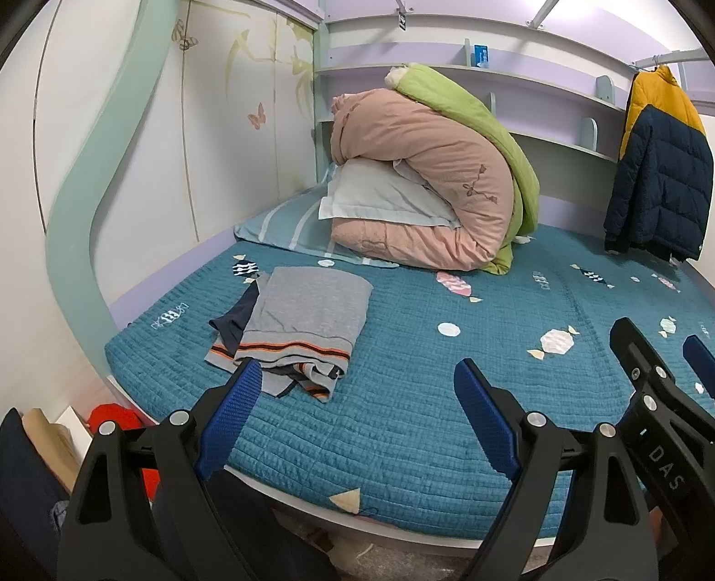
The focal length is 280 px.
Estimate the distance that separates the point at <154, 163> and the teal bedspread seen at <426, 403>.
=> Between the point at <154, 163> and the teal bedspread seen at <426, 403>, the distance is 73.1cm.
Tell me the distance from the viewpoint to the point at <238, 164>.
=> The range from the camera to the point at <238, 164> is 74.7cm.
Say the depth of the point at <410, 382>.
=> The point at <410, 382> lies at roughly 40.1cm from the camera.
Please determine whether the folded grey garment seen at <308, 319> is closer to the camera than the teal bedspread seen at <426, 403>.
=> nope
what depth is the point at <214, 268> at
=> The camera sees the point at <214, 268> at a depth of 67.2cm.
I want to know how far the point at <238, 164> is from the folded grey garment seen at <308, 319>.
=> The estimated distance from the folded grey garment seen at <308, 319> to the point at <238, 164> is 59.0cm.
